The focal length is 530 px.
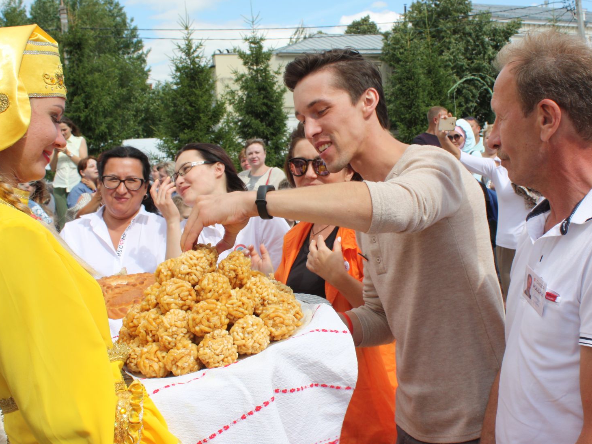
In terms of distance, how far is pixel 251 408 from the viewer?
1488 mm

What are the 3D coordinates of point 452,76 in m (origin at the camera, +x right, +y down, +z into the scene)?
(9.29, -8.62, 31.00)

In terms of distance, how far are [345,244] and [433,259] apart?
1.17m

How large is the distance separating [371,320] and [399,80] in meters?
26.0

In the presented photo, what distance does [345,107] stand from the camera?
7.76ft

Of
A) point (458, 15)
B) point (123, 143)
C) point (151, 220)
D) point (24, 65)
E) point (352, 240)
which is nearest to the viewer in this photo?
point (24, 65)

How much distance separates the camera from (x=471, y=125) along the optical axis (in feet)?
34.4

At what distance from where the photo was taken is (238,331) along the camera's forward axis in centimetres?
165

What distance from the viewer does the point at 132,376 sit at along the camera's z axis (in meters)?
1.67

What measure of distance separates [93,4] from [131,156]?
37.5 m

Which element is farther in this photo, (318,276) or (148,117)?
(148,117)

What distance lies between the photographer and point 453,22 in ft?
133

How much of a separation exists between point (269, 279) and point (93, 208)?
12.7ft

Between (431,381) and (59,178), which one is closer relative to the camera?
(431,381)

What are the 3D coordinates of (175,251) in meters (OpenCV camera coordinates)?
(-0.91, 0.22, 4.04)

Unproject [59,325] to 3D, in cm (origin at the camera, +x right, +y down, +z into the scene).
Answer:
(-61, 27, 141)

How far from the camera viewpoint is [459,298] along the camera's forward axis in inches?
80.4

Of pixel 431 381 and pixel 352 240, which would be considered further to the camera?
pixel 352 240

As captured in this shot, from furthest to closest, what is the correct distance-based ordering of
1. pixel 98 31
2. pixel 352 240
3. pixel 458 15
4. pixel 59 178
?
pixel 458 15, pixel 98 31, pixel 59 178, pixel 352 240

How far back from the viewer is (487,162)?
661 centimetres

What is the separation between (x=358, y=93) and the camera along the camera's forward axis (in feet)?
7.90

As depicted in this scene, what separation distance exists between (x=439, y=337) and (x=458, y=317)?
0.36 feet

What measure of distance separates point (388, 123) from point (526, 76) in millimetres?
1199
